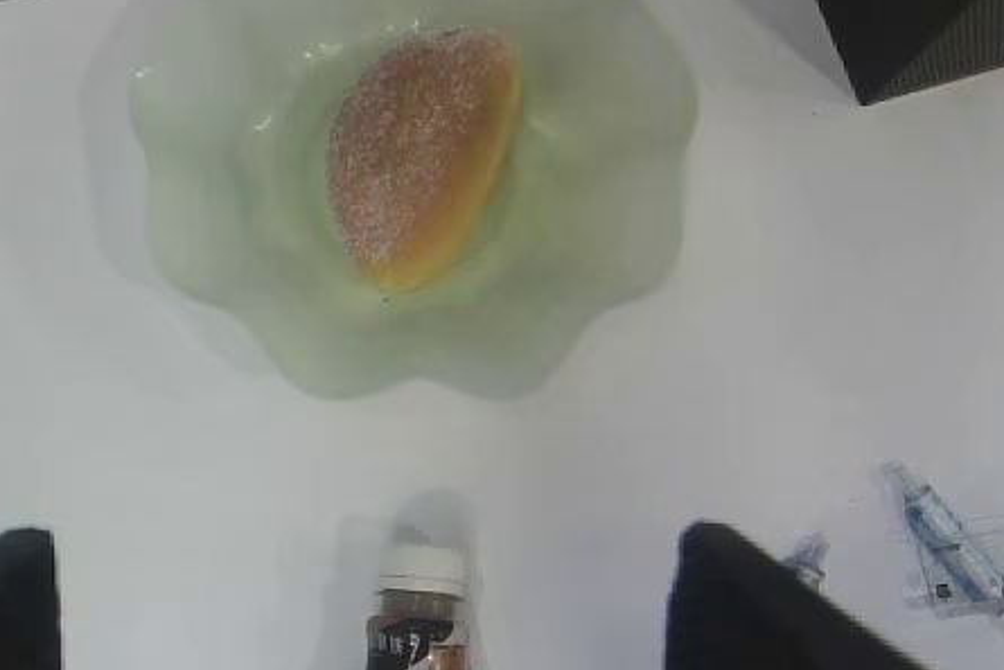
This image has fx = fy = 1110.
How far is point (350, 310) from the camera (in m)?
0.462
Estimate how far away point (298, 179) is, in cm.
48.0
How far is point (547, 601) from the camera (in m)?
0.440
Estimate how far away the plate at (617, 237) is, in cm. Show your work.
Physical size ≈ 21.5 cm
Edge pixels: (136, 135), (691, 135)
Size in pixels = 691 - 136 = 555 px
Distance from the camera = focal length × physical size / size in pixels = 1110 × 21.5 / 555 = 43.0 cm
